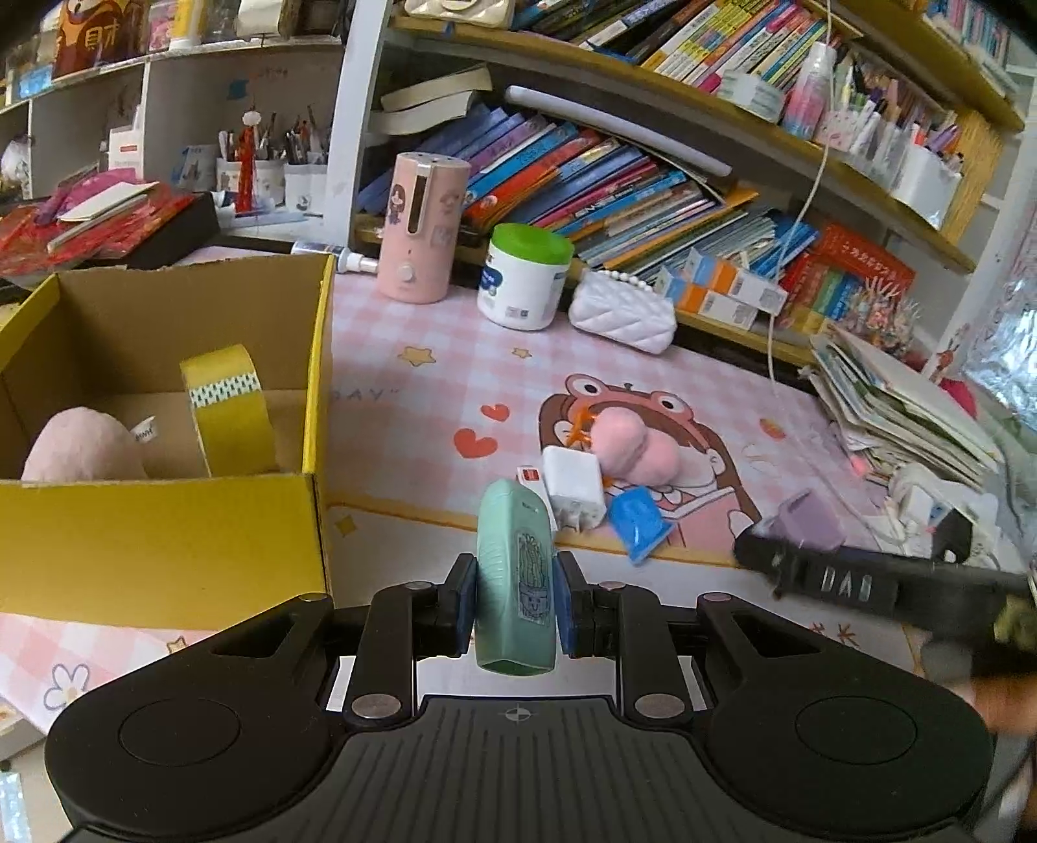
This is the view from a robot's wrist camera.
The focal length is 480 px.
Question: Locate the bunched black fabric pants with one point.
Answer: Bunched black fabric pants not found

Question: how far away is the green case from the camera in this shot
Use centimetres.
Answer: 12.9 cm

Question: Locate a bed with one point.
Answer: Not visible

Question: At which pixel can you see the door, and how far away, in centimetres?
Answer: Can't see any door

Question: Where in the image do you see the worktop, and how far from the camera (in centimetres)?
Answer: column 415, row 415, 37.5 cm

